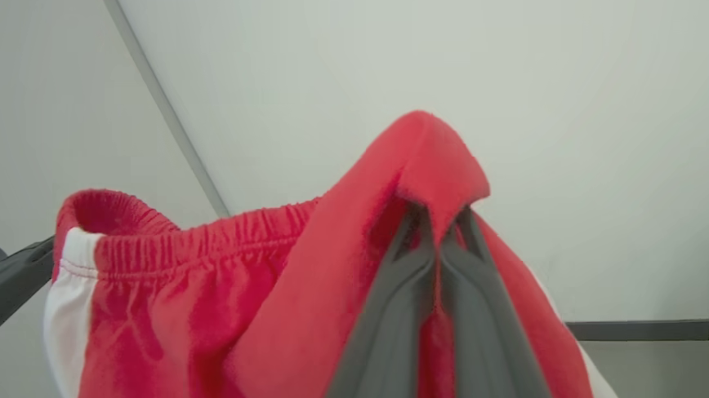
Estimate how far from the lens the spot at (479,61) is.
65.2 centimetres.
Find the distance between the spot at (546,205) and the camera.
68.0 centimetres.
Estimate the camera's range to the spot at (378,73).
76.1 centimetres.
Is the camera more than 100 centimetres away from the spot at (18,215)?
No.
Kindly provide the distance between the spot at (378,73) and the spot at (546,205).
39.4 centimetres.
